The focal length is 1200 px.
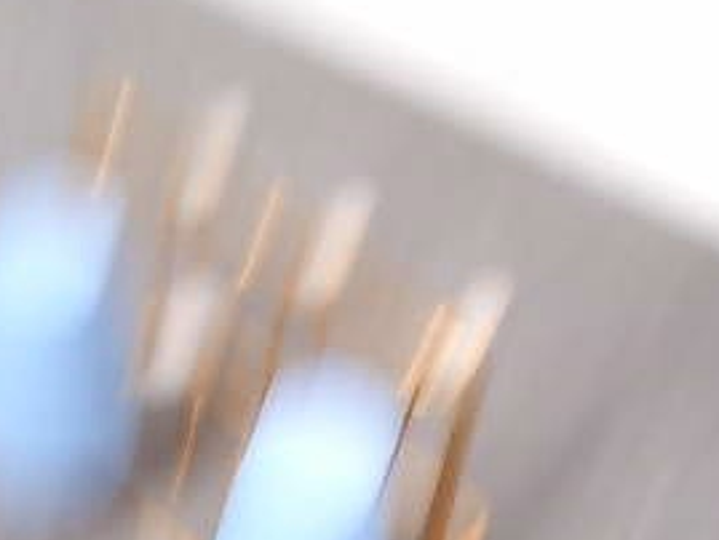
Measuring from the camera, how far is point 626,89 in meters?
0.874

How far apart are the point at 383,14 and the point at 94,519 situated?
0.515 m

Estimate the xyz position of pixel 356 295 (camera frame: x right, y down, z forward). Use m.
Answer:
(-0.002, 0.016, 0.739)

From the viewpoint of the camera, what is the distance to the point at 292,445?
458mm

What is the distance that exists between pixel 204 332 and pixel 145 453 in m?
0.150

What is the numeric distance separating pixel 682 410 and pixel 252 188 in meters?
0.311

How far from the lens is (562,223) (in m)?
0.822

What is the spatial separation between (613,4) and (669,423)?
12.18 inches

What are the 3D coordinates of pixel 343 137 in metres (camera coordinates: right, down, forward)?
(-0.011, -0.092, 0.856)

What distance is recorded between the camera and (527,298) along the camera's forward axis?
76.3 cm

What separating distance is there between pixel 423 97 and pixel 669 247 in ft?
0.701

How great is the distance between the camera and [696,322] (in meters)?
0.767

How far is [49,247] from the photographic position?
0.507 metres

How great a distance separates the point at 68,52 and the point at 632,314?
440 millimetres

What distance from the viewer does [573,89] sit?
0.899 meters

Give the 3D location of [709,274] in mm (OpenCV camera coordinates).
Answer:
(232, 3, 804)

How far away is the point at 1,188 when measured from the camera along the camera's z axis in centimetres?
77.4

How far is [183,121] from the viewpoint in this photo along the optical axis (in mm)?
848
